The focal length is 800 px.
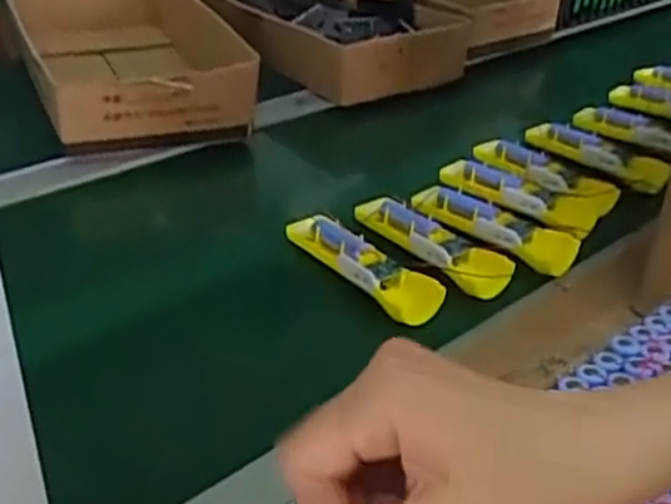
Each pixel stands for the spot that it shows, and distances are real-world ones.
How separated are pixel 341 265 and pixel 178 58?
473 mm

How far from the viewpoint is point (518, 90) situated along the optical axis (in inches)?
44.04

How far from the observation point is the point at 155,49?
0.983 metres

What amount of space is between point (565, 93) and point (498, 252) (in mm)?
579

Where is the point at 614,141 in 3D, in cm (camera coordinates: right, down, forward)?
(30.0, -11.9, 86.3)

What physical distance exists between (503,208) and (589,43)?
540 millimetres

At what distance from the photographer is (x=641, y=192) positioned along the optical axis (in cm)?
77.5

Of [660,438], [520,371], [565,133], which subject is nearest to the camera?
[660,438]

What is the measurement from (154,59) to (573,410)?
83.1 centimetres

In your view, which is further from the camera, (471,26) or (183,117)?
(471,26)

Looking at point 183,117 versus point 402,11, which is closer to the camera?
point 183,117

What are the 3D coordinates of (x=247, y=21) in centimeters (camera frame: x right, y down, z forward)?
(-10.5, -27.3, 94.8)

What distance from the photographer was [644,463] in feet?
0.889

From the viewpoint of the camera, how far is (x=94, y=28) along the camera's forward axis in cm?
103.5

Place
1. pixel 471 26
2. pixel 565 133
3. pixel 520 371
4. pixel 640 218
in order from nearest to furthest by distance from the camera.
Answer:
pixel 520 371 → pixel 640 218 → pixel 565 133 → pixel 471 26

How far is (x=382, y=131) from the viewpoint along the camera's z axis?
95.4 cm

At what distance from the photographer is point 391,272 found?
64.6 centimetres

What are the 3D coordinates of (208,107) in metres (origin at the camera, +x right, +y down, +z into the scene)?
(-0.126, -0.143, 0.791)

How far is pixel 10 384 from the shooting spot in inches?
11.91

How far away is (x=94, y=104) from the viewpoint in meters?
0.756

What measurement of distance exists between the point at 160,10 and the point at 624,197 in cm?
59.1

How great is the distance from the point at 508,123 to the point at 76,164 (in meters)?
0.608

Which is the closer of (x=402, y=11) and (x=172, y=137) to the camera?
(x=172, y=137)
